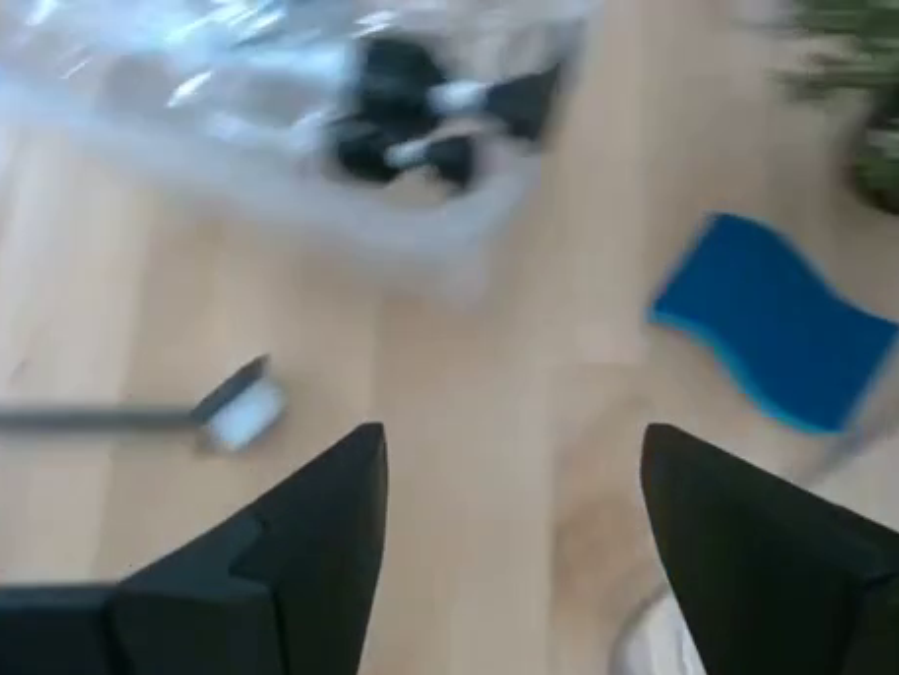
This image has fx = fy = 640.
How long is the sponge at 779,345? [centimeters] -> roughly 10.8 cm
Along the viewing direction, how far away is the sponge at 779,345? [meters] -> roughly 0.312 m
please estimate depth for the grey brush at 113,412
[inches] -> roughly 13.6 in
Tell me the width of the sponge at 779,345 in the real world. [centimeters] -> roughly 7.1 cm
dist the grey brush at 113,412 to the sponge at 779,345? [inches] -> roughly 13.8 in
